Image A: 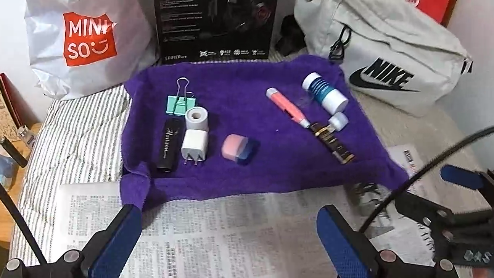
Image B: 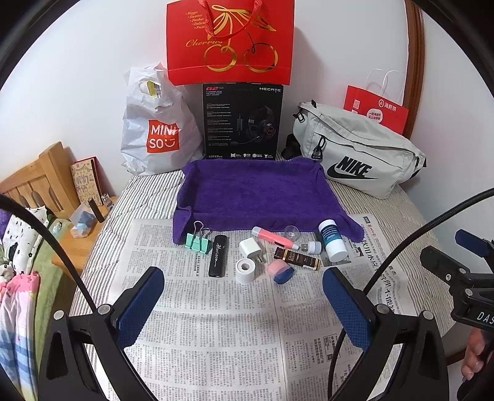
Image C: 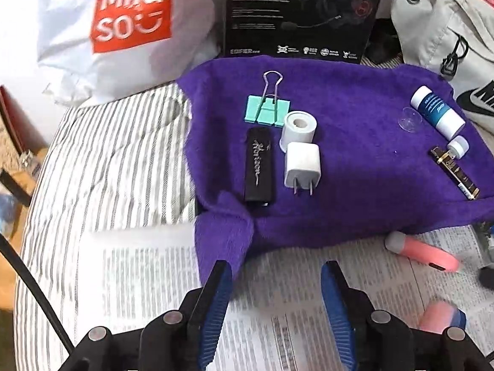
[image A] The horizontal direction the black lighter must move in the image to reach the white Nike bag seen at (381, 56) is right.
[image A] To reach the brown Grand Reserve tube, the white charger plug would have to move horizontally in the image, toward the right.
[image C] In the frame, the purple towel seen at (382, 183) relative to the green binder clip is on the right.
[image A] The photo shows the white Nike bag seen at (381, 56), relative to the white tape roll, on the right.
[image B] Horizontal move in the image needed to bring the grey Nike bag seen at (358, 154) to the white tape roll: left.
